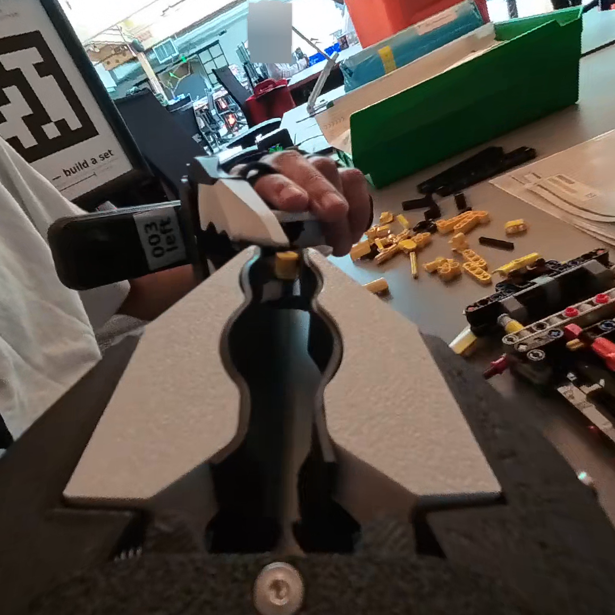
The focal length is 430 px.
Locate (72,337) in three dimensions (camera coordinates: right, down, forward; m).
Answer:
(-0.174, 0.021, 0.308)

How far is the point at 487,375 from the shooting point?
227 millimetres

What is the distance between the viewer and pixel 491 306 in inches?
10.02

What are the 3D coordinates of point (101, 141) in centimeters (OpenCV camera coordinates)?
(-32.4, -26.2, 65.0)

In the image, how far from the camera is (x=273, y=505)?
218 millimetres

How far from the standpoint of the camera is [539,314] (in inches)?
9.76

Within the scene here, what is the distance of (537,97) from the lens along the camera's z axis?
0.525 m

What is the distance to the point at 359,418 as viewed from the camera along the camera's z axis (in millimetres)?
77

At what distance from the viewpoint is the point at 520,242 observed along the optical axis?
0.340 m

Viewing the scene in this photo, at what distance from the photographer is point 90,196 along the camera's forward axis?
2.101 feet

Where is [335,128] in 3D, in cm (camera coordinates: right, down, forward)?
(4.3, -28.8, 68.4)

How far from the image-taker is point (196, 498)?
68 millimetres
